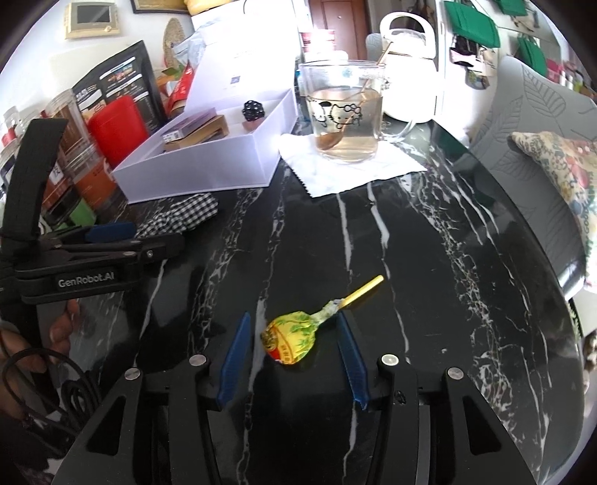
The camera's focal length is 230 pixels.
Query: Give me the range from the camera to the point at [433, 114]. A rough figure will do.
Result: 28 centimeters
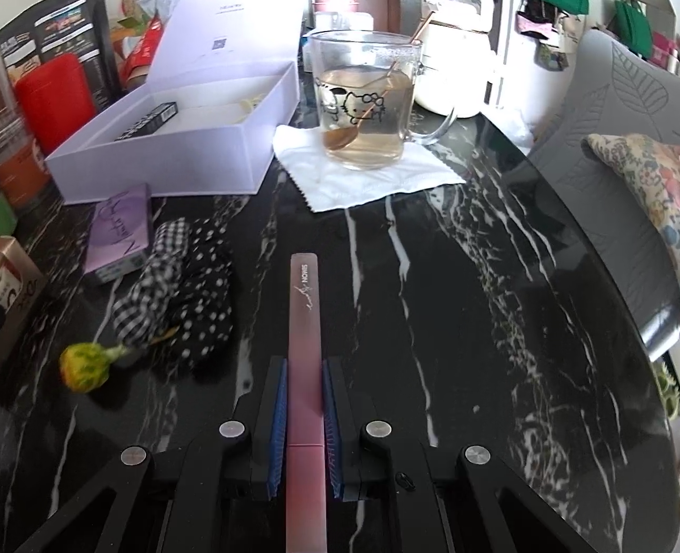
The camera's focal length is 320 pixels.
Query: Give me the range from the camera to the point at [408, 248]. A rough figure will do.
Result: 20 centimeters
